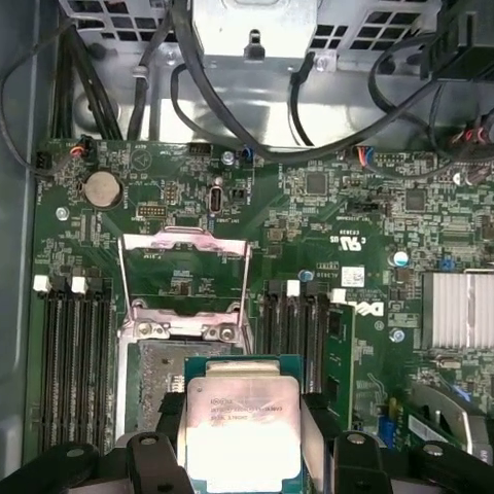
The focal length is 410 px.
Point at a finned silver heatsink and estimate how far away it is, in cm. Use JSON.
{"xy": [467, 310], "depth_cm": 22.1}
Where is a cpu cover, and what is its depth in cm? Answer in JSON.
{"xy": [184, 244], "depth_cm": 23.5}
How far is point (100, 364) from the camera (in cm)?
22.9
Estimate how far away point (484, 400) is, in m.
0.231
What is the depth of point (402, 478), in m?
0.102
